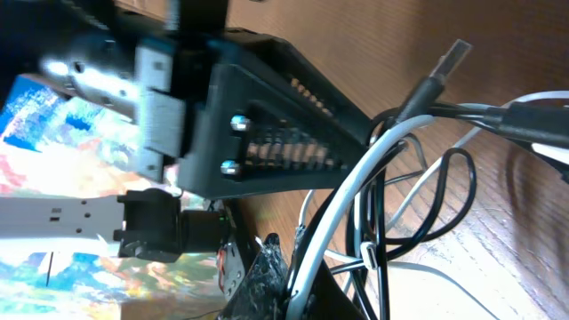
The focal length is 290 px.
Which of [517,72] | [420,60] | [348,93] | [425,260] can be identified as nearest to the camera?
[517,72]

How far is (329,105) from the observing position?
0.168 metres

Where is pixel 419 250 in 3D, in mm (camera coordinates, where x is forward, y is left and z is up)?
(207, -99, -66)

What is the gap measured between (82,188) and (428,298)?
100.3cm

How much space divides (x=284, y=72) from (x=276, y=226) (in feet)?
0.778

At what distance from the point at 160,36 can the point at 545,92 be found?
201 mm

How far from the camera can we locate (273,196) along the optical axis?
382mm

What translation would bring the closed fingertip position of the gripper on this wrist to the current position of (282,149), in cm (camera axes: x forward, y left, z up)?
(3.1, 0.0, 3.9)

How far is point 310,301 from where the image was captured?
69 millimetres

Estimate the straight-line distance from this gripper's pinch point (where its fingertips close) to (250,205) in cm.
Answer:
34.1

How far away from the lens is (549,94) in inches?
6.23

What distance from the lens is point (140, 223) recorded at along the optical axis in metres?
0.366

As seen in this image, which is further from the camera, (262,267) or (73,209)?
(73,209)

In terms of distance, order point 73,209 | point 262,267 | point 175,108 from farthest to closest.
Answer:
point 73,209 → point 175,108 → point 262,267

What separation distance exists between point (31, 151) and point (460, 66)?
1.000 metres

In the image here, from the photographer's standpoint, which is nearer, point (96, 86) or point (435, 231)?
point (96, 86)

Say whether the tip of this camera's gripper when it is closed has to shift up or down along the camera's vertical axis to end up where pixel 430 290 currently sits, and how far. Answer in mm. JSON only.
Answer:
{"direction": "down", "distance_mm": 55}

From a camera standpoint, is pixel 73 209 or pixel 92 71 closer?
pixel 92 71

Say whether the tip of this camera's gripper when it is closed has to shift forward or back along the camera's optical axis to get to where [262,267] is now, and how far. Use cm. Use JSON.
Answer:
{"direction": "back", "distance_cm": 2.1}

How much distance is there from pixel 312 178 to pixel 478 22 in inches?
6.76

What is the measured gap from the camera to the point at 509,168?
169 millimetres

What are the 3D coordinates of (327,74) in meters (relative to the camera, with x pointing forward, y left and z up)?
(0.323, -0.051, 0.095)

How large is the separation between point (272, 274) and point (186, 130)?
7.2cm

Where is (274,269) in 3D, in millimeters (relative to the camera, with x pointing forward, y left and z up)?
(75, 2, -29)

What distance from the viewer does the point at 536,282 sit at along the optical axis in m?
0.152

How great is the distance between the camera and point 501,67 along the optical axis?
18.0 cm

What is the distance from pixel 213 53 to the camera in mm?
120
